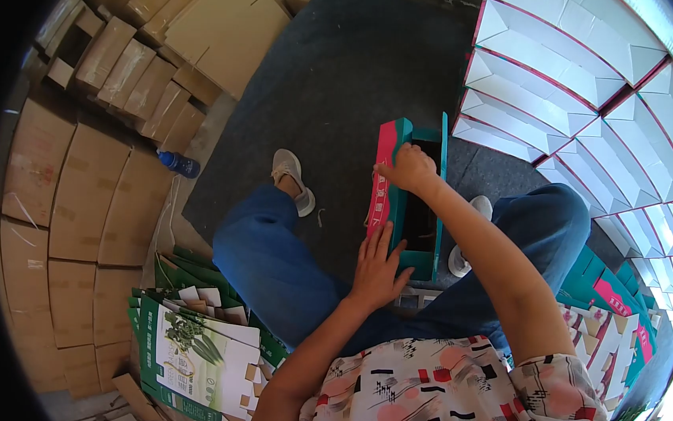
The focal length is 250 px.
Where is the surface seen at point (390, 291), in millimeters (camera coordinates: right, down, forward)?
(91, 138, 394)

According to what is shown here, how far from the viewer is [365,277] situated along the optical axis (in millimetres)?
408

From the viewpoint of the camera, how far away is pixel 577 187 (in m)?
0.51

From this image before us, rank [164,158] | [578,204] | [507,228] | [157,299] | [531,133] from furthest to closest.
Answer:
[164,158] > [157,299] > [531,133] > [507,228] > [578,204]

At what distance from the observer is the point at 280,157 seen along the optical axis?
0.81 meters

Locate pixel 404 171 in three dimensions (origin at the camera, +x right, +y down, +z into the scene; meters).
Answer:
(0.106, -0.061, 0.370)

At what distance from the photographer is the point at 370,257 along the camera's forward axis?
0.42 meters

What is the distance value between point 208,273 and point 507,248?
2.828ft

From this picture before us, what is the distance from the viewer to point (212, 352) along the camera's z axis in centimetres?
58.3

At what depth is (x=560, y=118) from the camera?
1.188ft

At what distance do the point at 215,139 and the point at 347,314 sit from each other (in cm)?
93.6

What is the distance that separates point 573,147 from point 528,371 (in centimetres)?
64.7

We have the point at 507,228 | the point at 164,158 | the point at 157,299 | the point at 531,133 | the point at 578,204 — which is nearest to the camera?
the point at 578,204

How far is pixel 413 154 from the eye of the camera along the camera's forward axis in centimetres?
38.4

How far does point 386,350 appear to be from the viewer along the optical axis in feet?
0.96

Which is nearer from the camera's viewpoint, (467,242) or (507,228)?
(467,242)

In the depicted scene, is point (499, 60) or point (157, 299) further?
point (157, 299)

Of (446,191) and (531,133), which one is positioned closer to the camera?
(446,191)

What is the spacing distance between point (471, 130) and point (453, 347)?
0.66 metres

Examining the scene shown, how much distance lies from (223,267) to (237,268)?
27 millimetres

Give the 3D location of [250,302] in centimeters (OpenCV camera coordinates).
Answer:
(-14.7, 15.2, 36.9)

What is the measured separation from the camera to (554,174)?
57.3 centimetres

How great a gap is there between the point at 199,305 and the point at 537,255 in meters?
0.84
